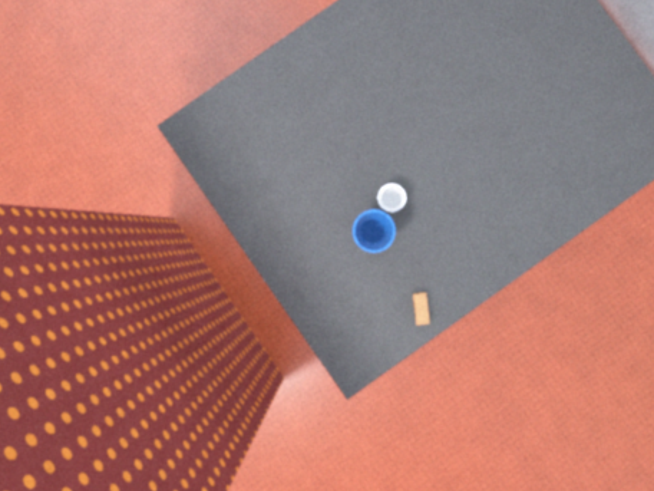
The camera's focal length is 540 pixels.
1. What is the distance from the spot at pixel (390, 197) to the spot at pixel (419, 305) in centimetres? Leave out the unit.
18.6
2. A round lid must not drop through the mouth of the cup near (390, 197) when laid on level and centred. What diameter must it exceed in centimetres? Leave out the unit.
3.7
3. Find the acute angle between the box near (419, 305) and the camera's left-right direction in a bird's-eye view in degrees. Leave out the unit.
84
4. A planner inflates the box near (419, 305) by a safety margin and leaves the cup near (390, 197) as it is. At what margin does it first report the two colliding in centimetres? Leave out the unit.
14.1
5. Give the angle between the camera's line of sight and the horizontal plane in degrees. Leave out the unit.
86
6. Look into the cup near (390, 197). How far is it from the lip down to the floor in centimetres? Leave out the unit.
2.9
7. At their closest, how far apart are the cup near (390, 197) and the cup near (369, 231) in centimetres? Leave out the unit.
1.3
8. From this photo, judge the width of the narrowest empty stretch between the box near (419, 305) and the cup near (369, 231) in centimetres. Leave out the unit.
9.9
